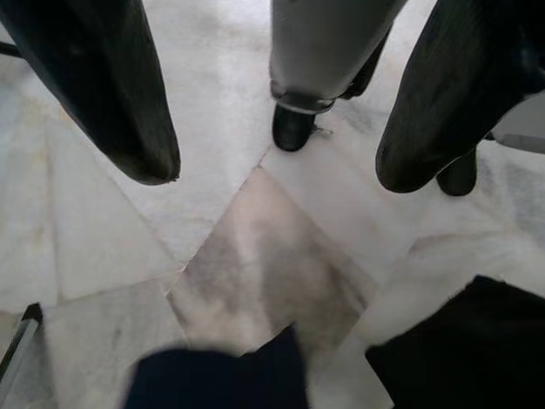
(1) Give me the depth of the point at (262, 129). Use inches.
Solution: 23.7 in
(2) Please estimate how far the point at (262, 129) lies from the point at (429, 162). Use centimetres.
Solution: 53.7 cm
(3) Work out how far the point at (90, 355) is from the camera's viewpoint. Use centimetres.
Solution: 61.7 cm
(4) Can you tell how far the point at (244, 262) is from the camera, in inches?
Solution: 23.9 in
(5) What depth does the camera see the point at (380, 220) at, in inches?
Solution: 23.6 in
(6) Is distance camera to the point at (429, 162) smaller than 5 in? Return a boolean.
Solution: True
